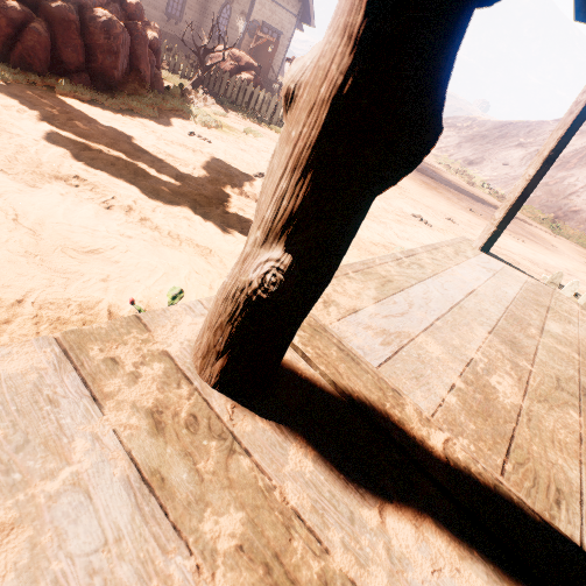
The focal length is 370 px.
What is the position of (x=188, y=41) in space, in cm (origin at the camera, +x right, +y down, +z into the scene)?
(-673, -1612, 2239)

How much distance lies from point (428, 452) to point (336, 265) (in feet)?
2.45

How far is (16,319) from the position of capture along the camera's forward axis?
2.22m

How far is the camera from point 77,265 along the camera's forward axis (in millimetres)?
2818

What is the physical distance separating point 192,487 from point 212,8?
27873 mm

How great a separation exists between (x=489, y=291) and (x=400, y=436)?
2.43 meters

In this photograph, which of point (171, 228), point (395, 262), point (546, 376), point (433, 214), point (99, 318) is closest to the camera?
point (546, 376)

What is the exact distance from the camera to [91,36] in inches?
261

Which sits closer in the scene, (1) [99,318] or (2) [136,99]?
(1) [99,318]

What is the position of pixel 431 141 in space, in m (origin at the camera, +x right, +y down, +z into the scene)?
(0.30, -0.33, 0.78)

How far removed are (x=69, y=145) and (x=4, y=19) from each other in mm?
3395

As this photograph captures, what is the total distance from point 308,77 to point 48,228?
3081mm

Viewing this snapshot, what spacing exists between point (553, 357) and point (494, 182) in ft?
127

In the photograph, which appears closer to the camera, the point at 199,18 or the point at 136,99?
the point at 136,99

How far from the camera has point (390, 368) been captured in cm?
166

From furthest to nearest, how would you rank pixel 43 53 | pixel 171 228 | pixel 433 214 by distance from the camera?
pixel 433 214 → pixel 43 53 → pixel 171 228

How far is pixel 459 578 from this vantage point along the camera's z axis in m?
1.01

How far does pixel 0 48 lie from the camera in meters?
5.89

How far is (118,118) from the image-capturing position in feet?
20.8

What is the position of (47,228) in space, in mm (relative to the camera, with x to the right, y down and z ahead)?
(-2059, -544, 3050)

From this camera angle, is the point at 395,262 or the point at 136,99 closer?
the point at 395,262

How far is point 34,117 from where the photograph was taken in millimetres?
4836

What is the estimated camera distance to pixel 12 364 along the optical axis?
944 millimetres
